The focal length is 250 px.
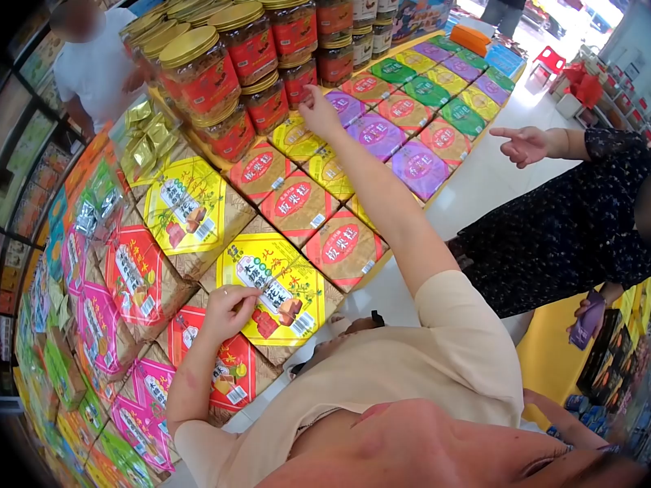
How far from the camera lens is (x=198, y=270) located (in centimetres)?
37.8

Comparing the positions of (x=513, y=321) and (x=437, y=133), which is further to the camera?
(x=513, y=321)

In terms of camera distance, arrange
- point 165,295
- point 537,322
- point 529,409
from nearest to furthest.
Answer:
point 165,295 → point 529,409 → point 537,322

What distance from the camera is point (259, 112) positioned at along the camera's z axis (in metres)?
0.402

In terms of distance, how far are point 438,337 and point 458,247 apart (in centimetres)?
90.4

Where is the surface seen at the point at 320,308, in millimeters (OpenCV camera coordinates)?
(-8, 100, 384)

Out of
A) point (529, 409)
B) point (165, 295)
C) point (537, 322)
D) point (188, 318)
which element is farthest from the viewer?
point (537, 322)

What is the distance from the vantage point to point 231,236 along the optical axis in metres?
0.402

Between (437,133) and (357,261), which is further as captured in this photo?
(437,133)

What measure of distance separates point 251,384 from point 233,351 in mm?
64

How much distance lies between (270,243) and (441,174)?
13.29 inches

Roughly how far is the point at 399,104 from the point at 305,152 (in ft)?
0.794

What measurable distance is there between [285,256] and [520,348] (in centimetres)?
126.4

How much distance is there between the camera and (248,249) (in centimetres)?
40.9

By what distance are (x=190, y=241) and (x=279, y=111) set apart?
29.2 centimetres

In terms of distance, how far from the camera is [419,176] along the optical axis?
0.427 meters

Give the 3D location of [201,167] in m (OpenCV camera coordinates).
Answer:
(-0.225, -0.136, 0.401)

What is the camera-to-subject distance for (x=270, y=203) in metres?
0.418

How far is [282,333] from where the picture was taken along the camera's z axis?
377mm

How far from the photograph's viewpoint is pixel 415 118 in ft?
1.514

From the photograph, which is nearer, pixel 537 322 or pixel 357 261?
pixel 357 261

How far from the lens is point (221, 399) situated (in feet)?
1.174

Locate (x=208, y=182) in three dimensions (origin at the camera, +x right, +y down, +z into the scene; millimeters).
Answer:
(-203, -104, 392)
